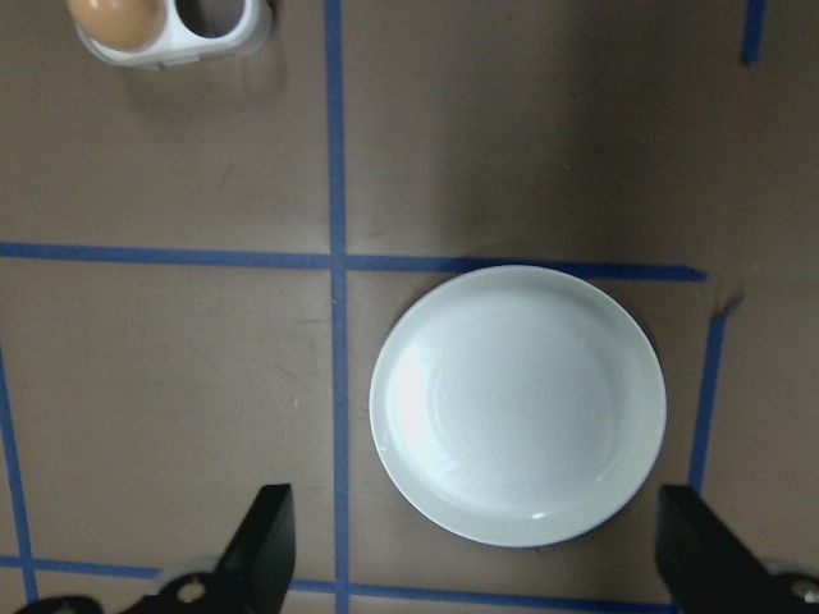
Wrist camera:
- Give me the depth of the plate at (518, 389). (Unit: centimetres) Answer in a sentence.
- Measured from the camera, the plate at (518, 389) is 36.5 cm away.
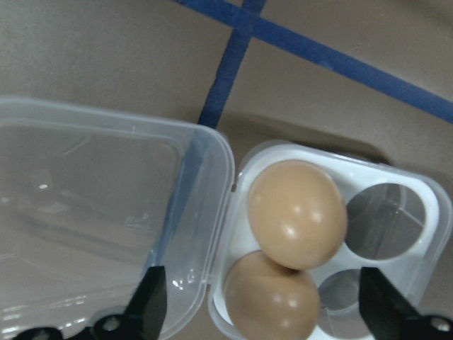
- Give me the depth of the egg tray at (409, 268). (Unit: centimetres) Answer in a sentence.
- Measured from the camera, the egg tray at (409, 268) is 16.5 cm away.
